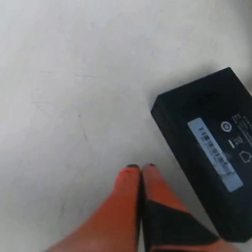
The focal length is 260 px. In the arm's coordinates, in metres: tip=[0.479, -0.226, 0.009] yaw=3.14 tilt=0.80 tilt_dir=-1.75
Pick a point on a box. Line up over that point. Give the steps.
Box: at (234, 157)
Going straight down, the gripper lands at: (133, 191)
Error right in the picture ≈ 0.048 m
Error up in the picture ≈ 0.014 m
Picture right, in the arm's axes = (cos(yaw), sin(yaw)) = (cos(3.14), sin(3.14)) = (-1.000, 0.002)
Picture up, in the arm's axes = (-sin(yaw), cos(yaw)) = (-0.002, -1.000)
Move = error right · picture right + error up · picture up = 0.048 · (-1.000, 0.002) + 0.014 · (-0.002, -1.000) = (-0.048, -0.014) m
Target = tip + move = (0.479, -0.226) + (-0.048, -0.014) = (0.431, -0.240) m
Length of the move = √((-0.048)² + (-0.014)²) = 0.050 m
Lined up already (within 0.02 m)? 0.050 ≥ 0.02, so no
